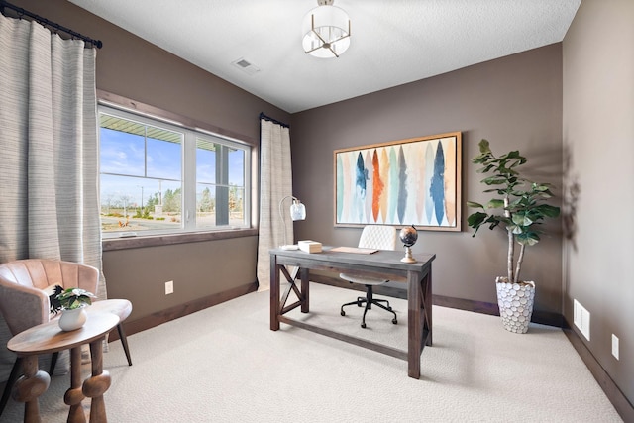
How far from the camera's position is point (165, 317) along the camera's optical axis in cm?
268

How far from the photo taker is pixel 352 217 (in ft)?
12.4

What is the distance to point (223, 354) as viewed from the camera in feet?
6.88

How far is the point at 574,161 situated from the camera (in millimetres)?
2285

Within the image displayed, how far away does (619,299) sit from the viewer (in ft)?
5.07

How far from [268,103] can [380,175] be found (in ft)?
6.56

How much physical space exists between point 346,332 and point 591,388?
1671mm

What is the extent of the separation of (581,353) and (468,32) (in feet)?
9.22

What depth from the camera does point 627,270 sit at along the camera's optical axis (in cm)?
147

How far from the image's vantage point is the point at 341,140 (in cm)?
392

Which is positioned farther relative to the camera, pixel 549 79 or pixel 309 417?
pixel 549 79

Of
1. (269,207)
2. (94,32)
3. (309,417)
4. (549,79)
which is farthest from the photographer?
(269,207)

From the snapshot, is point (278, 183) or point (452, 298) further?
point (278, 183)

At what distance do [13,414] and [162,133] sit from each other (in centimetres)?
237

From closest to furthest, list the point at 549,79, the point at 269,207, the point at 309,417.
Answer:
the point at 309,417 → the point at 549,79 → the point at 269,207

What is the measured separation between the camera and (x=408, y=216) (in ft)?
10.9

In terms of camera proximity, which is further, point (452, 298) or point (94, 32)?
point (452, 298)

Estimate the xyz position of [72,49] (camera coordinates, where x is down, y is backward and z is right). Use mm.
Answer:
(-1234, -2008, -1855)

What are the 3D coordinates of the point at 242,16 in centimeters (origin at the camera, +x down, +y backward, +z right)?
(-163, -221, -63)

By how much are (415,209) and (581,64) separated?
6.12 feet

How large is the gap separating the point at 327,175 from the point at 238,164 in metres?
1.32

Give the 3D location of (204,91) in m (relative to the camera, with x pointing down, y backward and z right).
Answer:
(-1.39, -3.07, -1.31)

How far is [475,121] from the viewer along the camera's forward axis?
2961 mm
